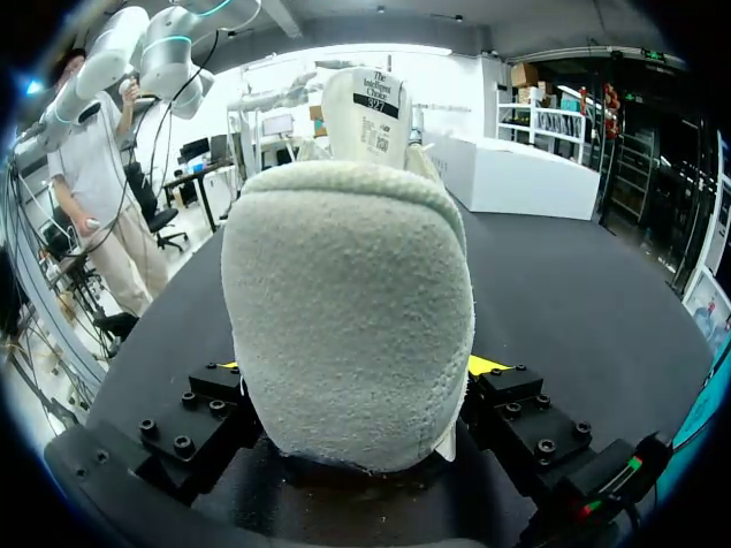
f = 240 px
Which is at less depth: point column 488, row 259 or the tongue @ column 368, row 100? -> the tongue @ column 368, row 100
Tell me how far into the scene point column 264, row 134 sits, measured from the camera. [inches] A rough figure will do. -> 142 in
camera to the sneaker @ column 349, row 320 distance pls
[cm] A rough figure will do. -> 5 cm
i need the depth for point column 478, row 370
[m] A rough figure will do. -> 0.09 m
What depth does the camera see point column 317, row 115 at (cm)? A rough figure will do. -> 326 cm
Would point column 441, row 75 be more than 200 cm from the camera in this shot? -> yep
